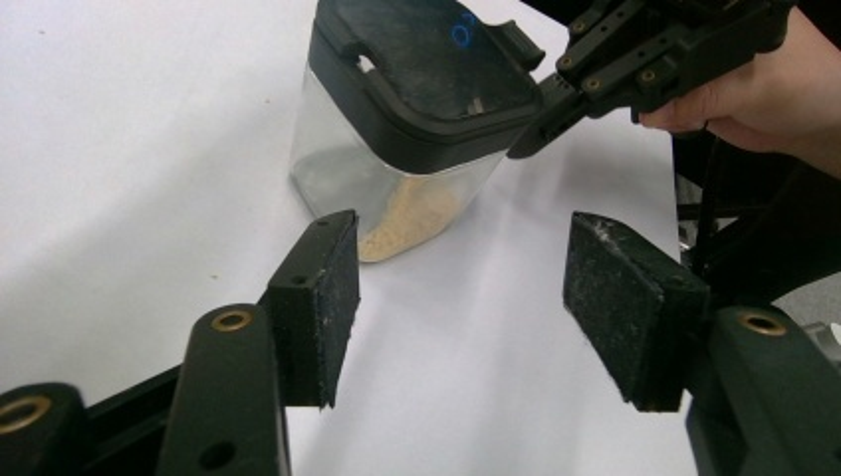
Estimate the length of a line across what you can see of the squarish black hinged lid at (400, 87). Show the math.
True size ≈ 7.8 cm
Endpoints: (326, 87), (536, 87)
Size in pixels = 536 - 326 = 210 px
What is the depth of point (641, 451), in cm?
19.8
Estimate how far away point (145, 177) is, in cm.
18.5
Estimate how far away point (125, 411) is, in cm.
6.2
